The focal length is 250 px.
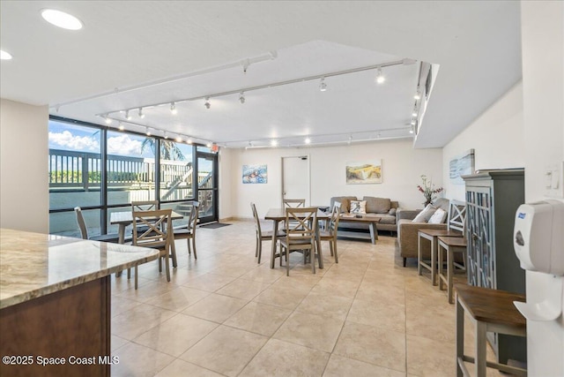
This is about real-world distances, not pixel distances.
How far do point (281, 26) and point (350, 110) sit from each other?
9.19 feet

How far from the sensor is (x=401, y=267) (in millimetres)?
3629

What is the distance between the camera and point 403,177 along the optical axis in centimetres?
675

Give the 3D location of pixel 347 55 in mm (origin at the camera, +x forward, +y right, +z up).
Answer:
(2295, 609, 1234)

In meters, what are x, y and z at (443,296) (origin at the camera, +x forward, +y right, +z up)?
(2.71, 1.77, -1.18)

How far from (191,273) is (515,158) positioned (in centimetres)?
399

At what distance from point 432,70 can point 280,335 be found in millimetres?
2778

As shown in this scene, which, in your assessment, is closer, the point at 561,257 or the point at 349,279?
the point at 561,257

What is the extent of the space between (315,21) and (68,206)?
5356 mm

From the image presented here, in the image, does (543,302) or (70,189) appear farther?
(70,189)

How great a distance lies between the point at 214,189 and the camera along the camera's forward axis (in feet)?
26.2

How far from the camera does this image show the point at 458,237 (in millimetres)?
2871

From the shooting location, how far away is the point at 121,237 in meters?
3.40

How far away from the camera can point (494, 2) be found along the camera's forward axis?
1.28 m

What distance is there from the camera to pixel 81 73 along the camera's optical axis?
7.04 feet

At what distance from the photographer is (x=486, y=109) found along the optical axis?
315 centimetres

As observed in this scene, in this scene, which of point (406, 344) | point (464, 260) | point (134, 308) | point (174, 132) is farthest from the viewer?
point (174, 132)

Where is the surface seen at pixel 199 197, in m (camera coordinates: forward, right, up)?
(7.46, -2.48, -0.27)

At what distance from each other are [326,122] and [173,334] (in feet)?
13.4

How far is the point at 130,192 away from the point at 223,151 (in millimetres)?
3307

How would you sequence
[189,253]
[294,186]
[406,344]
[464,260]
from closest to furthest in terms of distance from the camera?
1. [406,344]
2. [464,260]
3. [189,253]
4. [294,186]

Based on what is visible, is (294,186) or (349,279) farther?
(294,186)

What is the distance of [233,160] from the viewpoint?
28.4 feet
